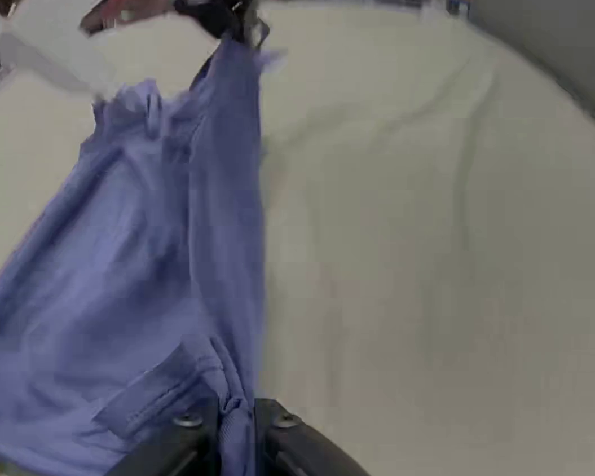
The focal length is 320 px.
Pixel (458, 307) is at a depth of 24 cm.
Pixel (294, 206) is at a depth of 30 cm.
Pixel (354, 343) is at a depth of 22 cm.
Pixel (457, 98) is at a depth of 47 cm.
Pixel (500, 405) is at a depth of 19 cm.
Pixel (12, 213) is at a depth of 30 cm.
